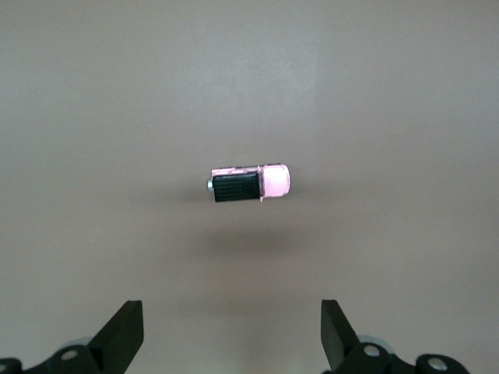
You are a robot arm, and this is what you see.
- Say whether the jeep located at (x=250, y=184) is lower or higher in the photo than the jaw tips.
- higher
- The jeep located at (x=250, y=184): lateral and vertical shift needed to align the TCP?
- right by 0.8 cm, then up by 4.5 cm
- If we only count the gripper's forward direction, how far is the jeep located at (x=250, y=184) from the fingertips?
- 30.5 cm
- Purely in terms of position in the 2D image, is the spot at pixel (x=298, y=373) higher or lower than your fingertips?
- lower
